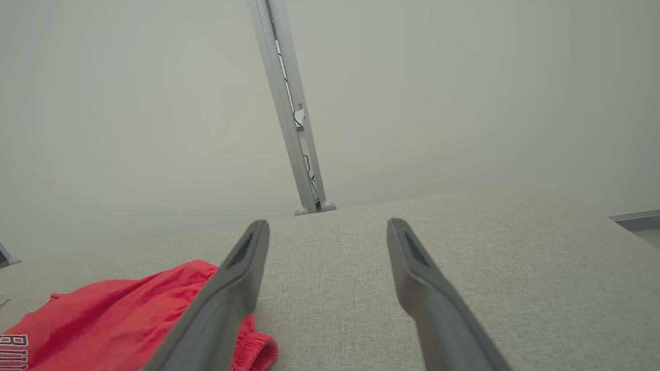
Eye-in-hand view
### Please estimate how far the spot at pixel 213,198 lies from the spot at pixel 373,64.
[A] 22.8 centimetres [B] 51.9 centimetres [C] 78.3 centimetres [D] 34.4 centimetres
B

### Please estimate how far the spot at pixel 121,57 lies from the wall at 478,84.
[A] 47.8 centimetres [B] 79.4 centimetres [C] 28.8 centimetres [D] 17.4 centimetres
B

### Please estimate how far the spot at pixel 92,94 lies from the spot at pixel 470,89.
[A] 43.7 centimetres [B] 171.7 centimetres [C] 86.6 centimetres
C

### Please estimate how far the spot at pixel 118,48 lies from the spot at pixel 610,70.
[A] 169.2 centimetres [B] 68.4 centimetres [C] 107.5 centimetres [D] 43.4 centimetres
C

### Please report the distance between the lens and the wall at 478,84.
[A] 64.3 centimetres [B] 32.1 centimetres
A

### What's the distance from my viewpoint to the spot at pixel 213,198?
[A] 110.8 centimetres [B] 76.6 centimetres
B

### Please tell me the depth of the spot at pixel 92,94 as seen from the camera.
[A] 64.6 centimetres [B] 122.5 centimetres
A

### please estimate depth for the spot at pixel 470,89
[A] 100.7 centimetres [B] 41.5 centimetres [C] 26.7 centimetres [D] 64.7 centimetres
D

